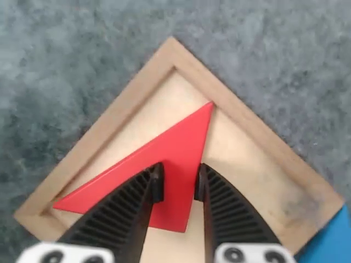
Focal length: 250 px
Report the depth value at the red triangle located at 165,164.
about 4.9 in
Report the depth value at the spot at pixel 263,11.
about 5.1 in
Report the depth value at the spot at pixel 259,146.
about 5.1 in
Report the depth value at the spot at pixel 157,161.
about 4.9 in
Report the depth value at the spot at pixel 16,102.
about 5.2 in
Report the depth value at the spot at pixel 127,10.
about 5.1 in
